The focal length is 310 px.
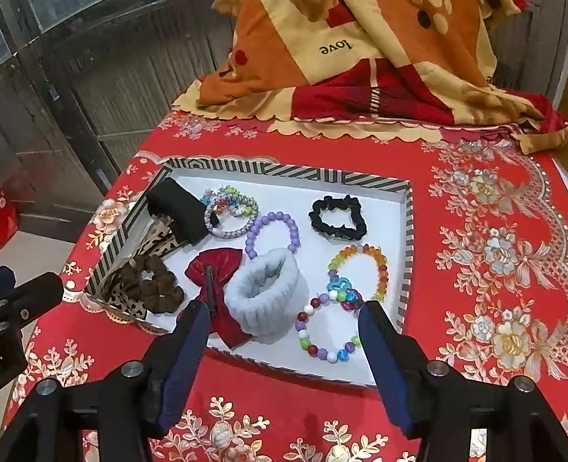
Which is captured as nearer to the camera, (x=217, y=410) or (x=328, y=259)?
(x=217, y=410)

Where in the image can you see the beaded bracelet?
(329, 331)

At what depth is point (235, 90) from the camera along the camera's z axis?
54.5cm

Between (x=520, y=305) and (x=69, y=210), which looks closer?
(x=520, y=305)

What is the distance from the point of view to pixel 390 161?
415 mm

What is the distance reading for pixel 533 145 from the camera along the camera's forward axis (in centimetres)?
38.0

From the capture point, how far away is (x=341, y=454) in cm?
21.0

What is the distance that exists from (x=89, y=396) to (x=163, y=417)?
24mm

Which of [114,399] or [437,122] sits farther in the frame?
[437,122]

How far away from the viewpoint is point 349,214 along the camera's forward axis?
360mm

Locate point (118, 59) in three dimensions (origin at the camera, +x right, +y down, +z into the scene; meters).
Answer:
(-0.520, -0.538, 0.767)

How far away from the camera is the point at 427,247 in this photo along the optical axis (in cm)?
32.3

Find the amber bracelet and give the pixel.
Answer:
(359, 272)

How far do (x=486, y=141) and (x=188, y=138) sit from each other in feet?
1.68

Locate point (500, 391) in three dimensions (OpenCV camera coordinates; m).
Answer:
(0.064, 0.047, 0.066)

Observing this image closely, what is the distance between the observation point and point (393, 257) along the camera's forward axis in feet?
1.04

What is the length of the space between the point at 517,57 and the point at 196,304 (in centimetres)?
86.7

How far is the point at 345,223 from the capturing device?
35.2 cm

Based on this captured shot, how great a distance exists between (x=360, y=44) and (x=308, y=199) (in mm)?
337
